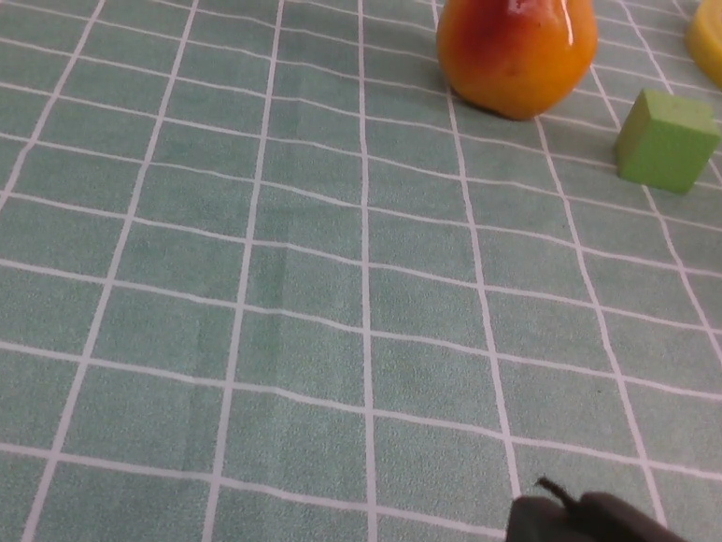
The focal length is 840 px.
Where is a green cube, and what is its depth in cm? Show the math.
Position in the image: (667, 140)
Edge pixels: (655, 188), (679, 96)
Size in pixels = sqrt((679 - 655)^2 + (188 - 96)^2) = 95 px
Actual size: about 4.5 cm
Depth = focal length * actual size / size in pixels = 840 * 4.5 / 95 = 39.8 cm
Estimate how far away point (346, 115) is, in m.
0.406
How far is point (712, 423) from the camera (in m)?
0.302
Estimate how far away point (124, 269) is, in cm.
30.0
